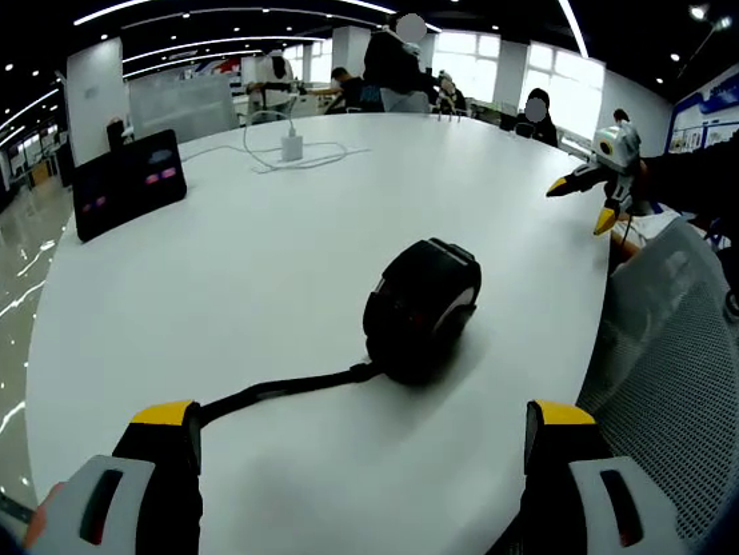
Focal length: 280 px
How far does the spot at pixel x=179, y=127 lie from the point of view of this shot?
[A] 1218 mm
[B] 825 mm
B
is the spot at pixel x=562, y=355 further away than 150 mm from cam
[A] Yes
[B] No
A
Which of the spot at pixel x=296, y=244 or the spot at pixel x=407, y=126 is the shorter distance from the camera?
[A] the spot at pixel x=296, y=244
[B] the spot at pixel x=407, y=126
A
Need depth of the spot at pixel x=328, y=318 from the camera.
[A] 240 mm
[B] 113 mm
A
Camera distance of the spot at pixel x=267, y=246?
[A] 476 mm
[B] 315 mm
B
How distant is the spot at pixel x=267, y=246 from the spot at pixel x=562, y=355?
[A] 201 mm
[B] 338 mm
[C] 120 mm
B
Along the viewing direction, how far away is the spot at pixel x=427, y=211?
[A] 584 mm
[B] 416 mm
B
